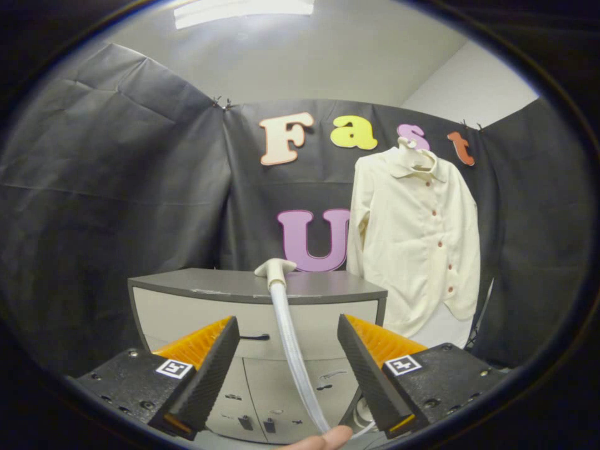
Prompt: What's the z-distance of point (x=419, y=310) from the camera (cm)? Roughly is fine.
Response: Approx. 41 cm

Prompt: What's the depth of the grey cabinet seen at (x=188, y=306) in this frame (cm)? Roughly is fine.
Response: Approx. 29 cm

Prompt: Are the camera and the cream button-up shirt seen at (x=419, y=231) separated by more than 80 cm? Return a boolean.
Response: False

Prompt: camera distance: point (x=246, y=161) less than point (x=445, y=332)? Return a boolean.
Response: False

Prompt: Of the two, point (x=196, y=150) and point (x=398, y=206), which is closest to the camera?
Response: Point (x=398, y=206)

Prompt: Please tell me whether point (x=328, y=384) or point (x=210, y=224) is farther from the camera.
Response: Point (x=210, y=224)

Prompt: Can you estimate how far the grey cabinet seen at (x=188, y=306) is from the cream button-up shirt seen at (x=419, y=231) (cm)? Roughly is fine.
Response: Approx. 56 cm

